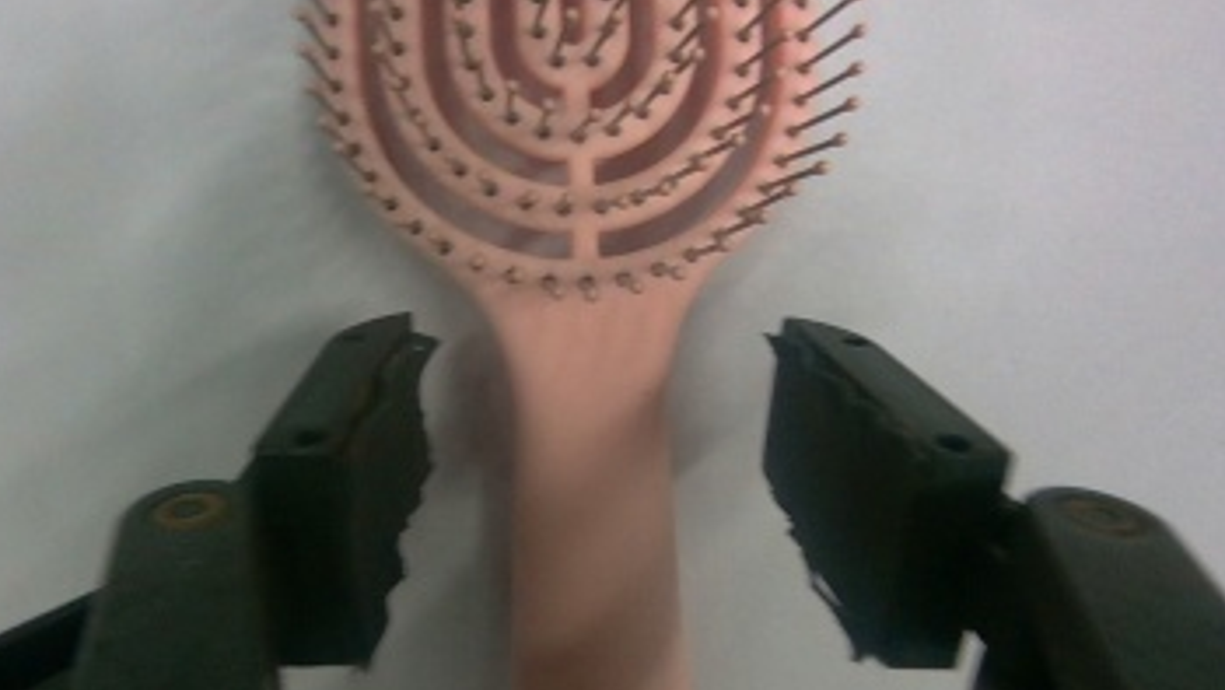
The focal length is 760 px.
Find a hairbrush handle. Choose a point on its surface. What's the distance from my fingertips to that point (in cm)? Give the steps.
Where the fingertips would meet: pixel (589, 401), depth ≈ 11.4 cm
Hairbrush handle: pixel (589, 509), depth ≈ 8.8 cm
Ahead = object depth − fingertip depth = 8.8 − 11.4 = -2.6 cm
Right of the fingertips ≈ -0.2 cm
Down from the fingertips ≈ 1.1 cm
Straight-line distance = √(ahead² + right² + down²) = √((-2.6)² + (-0.2)² + 1.1²) = 2.8 cm
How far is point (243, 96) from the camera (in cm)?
11.8
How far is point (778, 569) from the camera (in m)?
0.13
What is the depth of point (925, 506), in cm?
6.8
